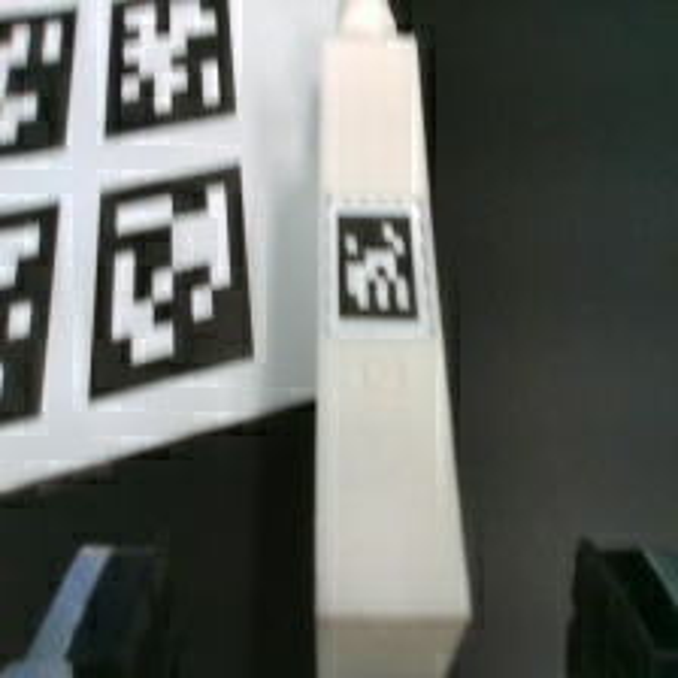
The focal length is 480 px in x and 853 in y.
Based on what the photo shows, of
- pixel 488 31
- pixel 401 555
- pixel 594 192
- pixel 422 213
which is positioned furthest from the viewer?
pixel 488 31

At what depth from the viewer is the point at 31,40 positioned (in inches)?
7.58

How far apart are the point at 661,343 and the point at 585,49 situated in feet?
0.277

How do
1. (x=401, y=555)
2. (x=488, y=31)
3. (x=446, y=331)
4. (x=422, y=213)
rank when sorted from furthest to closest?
(x=488, y=31)
(x=446, y=331)
(x=422, y=213)
(x=401, y=555)

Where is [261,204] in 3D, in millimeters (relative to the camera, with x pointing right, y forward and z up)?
(-29, 169, 26)

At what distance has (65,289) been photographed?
0.154m

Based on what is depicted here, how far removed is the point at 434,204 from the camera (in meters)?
0.171

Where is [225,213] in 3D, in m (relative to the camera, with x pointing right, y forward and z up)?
(-0.041, 0.167, 0.024)

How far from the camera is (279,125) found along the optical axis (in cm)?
18.1

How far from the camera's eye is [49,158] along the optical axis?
0.172 metres

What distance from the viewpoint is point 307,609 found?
4.87 inches

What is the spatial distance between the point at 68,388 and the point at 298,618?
0.080 m

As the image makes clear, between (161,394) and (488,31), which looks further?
(488,31)

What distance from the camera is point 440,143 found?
0.182 m

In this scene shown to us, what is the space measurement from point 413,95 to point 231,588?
3.74 inches

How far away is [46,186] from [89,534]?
8.0 centimetres

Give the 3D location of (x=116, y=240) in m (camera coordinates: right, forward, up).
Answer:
(-0.076, 0.161, 0.018)

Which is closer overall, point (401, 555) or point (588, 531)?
point (401, 555)

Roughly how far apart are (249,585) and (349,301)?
5.0 centimetres

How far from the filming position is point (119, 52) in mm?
192

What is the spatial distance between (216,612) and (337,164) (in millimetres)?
75

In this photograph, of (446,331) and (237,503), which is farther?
(446,331)

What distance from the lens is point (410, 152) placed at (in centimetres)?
13.7
